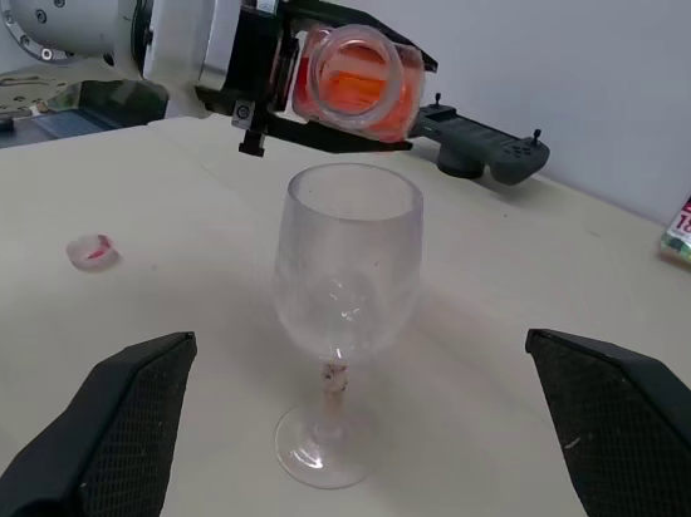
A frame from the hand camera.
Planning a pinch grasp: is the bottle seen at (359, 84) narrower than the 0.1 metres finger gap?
yes
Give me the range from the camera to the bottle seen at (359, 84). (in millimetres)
approx. 207 millimetres
